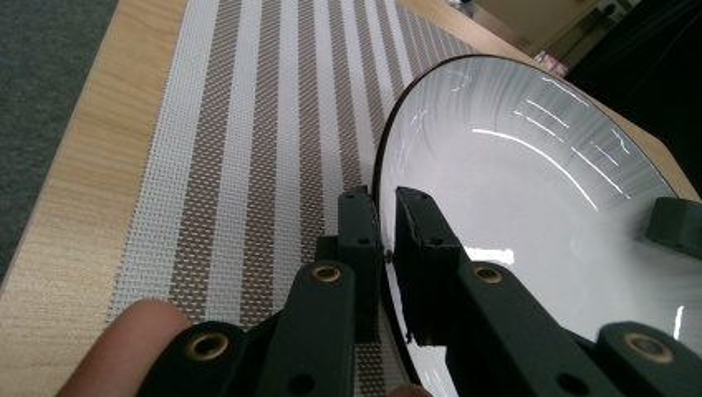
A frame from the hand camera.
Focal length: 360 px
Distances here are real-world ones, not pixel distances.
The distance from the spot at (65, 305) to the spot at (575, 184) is 22.0 cm.
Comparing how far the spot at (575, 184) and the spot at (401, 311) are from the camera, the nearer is the spot at (401, 311).
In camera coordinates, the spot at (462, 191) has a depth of 16.0 cm.
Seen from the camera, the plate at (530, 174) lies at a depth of 18.2 cm.
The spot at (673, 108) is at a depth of 123.5 cm.
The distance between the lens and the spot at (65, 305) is 9.8 cm.
